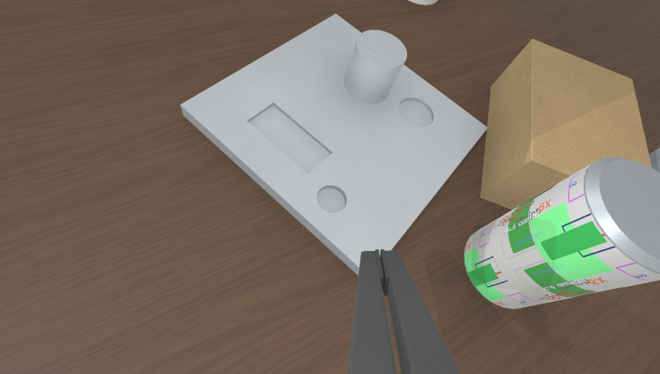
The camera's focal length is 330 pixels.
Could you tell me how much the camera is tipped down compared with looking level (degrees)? 60°
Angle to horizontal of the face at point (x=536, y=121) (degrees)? 2°
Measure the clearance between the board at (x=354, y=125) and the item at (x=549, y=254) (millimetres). 44 mm
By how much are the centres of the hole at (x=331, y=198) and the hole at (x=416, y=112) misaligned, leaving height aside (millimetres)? 129 mm
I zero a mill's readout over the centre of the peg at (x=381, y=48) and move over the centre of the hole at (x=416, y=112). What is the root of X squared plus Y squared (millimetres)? 54 mm
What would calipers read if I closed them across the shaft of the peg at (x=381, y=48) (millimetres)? 45 mm
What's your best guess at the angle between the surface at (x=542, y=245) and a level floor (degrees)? 90°
